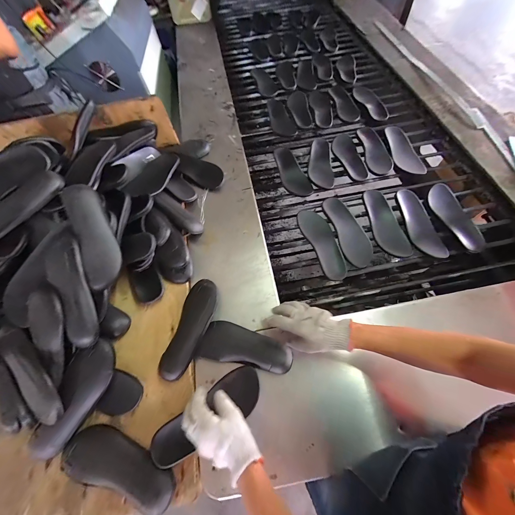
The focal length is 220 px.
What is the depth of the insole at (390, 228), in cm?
68.0
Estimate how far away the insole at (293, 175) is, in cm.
80.0
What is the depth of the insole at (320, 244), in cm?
67.2
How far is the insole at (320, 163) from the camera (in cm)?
83.5
